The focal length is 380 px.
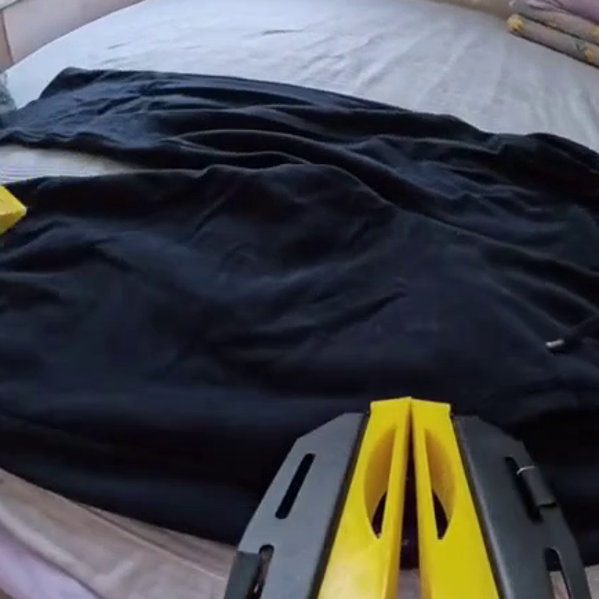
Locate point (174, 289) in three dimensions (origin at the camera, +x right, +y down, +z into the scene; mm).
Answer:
(-97, -11, 304)

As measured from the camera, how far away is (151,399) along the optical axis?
250 millimetres

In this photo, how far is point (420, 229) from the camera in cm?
33.9

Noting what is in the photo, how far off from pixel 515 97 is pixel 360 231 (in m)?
0.623

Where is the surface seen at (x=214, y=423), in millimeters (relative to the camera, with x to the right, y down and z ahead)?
(-55, 73, 232)

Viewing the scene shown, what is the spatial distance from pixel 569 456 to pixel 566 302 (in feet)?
0.476

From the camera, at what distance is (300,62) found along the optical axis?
73.7 cm

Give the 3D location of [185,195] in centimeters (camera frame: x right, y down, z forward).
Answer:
(-11.2, -10.2, 38.0)

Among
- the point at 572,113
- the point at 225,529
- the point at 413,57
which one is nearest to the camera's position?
the point at 225,529

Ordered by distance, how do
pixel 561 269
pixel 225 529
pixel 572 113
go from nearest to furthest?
pixel 225 529
pixel 561 269
pixel 572 113

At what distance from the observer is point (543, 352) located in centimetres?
22.5

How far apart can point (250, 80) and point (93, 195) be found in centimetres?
36.5

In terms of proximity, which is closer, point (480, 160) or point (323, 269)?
point (323, 269)

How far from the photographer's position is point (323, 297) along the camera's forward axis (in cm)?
28.4

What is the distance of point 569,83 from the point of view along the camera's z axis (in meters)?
0.825

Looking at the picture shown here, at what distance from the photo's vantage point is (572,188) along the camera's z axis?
0.376 meters

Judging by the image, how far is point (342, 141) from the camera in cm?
47.6

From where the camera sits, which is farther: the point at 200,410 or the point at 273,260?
the point at 273,260

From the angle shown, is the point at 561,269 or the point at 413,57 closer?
the point at 561,269

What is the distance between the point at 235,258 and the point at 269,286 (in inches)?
1.79

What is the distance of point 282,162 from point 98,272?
20.3 centimetres

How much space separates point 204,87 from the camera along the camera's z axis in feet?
1.959

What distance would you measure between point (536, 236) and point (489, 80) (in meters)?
0.602
